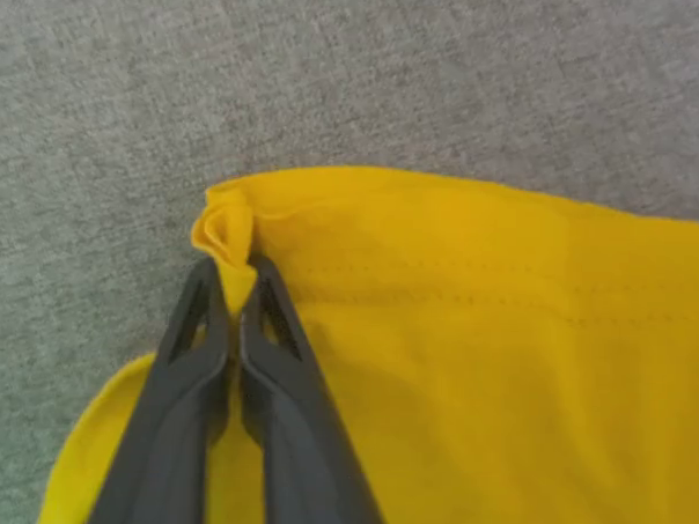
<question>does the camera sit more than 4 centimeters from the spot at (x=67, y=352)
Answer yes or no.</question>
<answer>yes</answer>
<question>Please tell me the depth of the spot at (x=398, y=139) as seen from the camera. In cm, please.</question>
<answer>10.8 centimeters</answer>
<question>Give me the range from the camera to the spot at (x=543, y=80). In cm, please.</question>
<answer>11.4 centimeters</answer>
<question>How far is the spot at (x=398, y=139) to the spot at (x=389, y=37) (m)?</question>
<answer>0.020 meters</answer>
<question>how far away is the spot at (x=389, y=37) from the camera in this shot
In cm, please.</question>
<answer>10.8 centimeters</answer>
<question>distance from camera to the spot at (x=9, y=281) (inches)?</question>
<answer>3.7 inches</answer>
